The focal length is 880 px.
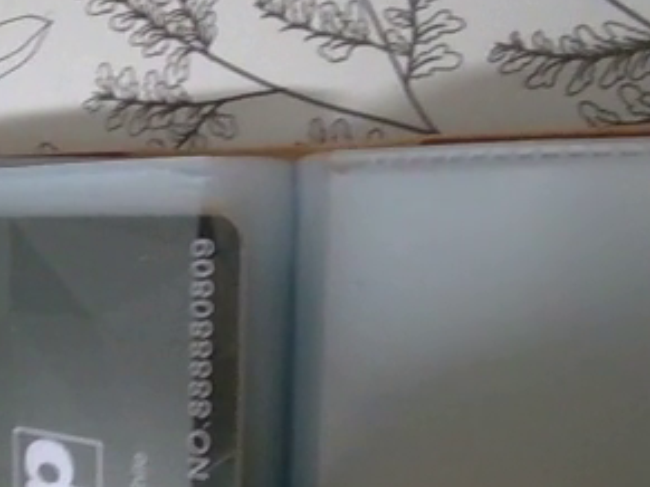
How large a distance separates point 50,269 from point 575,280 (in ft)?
0.201

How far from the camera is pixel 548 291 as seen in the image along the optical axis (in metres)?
0.083

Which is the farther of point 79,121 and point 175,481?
point 79,121

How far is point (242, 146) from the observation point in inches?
4.53

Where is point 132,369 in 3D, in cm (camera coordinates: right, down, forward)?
(-2.3, 1.5, 10.1)

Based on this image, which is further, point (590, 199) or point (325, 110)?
point (325, 110)

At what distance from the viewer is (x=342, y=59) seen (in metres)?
0.110

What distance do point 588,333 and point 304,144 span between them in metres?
0.044

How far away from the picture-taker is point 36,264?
0.107 metres

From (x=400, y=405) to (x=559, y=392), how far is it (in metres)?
0.015

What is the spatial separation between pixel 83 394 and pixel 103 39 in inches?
2.04

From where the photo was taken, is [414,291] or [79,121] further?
[79,121]

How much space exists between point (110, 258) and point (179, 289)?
0.035 ft

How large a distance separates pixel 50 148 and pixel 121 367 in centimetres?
4.3

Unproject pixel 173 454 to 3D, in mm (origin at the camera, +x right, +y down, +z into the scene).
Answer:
(-18, 24, 98)

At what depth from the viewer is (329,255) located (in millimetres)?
94

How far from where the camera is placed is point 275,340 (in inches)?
3.86

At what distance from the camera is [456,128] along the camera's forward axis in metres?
0.105

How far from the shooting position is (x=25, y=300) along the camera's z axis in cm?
10.8

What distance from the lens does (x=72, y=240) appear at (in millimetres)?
105

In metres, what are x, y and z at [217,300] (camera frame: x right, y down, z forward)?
(-0.012, 0.006, 0.096)
